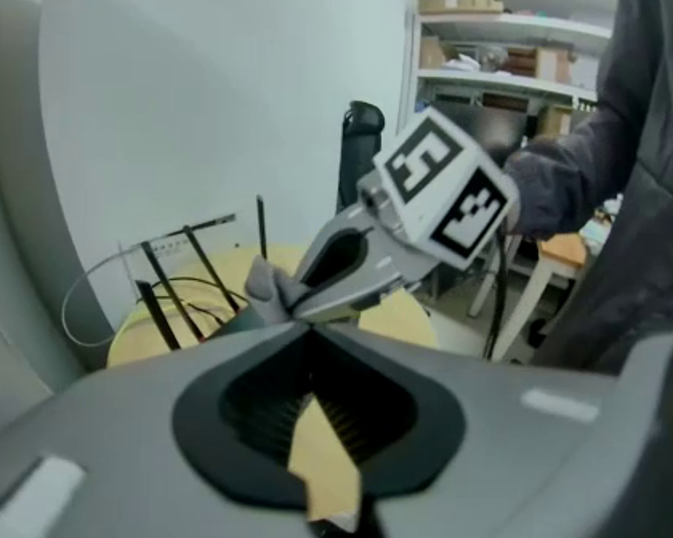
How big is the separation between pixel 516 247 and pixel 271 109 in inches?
65.10

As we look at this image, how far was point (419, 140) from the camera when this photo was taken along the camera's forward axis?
0.15 m

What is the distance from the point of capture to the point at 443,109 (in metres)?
1.21

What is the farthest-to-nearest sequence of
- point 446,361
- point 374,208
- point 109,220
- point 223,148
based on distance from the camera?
point 223,148 > point 109,220 > point 374,208 > point 446,361

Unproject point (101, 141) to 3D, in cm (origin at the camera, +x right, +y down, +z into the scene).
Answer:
(-43.6, -21.6, 28.3)

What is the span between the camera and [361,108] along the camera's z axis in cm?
91.4

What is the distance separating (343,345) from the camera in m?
0.10

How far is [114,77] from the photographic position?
237 mm

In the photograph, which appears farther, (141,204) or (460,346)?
(460,346)

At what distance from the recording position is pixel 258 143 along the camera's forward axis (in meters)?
0.56

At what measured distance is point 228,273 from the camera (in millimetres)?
538

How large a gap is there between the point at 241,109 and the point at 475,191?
1.889 ft

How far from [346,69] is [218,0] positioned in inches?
20.13

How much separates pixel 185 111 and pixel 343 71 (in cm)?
58.1

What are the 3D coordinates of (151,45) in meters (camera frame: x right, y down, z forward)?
(-0.345, -0.407, 0.249)

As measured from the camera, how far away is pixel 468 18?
0.93 meters

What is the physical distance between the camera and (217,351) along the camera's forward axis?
8.5 centimetres

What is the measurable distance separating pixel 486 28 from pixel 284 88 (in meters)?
1.65

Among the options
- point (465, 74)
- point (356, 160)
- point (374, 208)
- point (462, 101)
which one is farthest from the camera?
point (462, 101)

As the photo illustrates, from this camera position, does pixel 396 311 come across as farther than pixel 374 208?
Yes

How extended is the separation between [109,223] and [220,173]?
0.28 m

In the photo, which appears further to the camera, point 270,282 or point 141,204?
point 141,204

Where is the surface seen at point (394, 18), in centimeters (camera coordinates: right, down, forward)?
(42.2, -148.5, 98.3)
